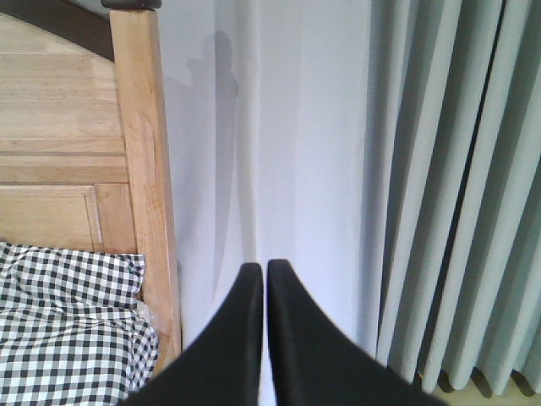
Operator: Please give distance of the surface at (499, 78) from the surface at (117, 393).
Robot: roughly 890 millimeters
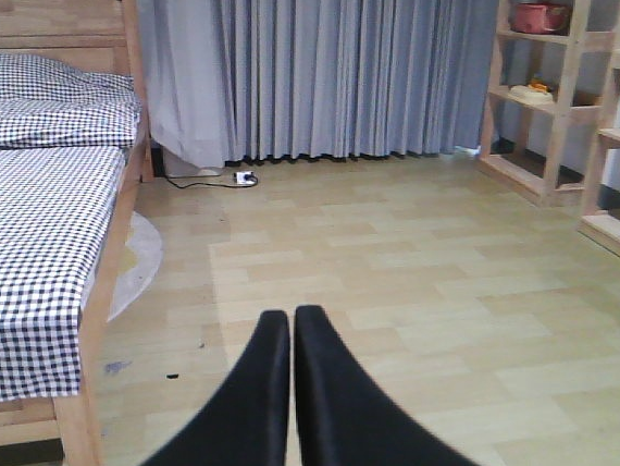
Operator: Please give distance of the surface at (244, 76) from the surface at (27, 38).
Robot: roughly 1104 millimeters
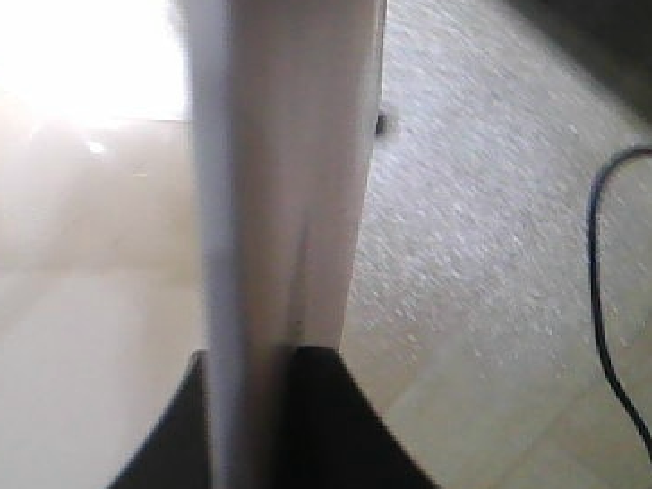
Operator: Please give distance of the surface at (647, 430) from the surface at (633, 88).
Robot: roughly 318 millimeters
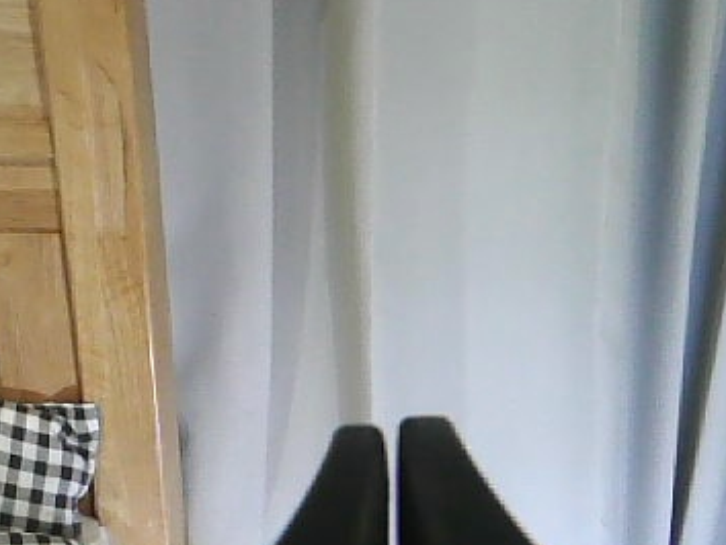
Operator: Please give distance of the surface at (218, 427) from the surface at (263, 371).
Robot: roughly 62 millimeters
